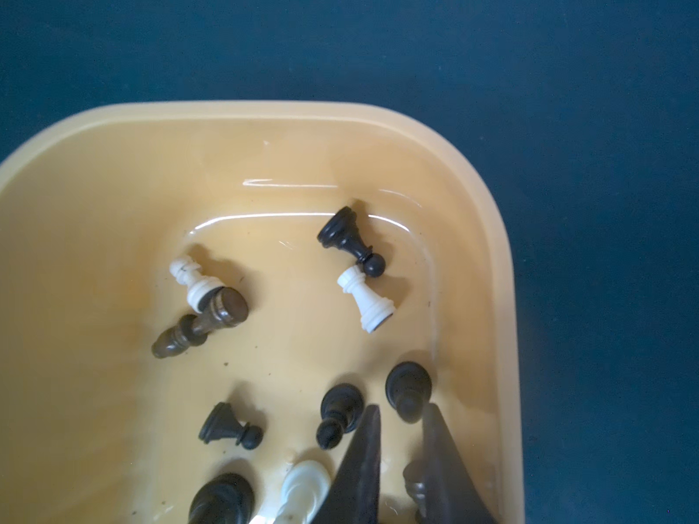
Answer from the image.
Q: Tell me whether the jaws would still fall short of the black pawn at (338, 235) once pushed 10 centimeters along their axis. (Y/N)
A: N
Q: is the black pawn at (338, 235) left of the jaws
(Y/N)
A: Y
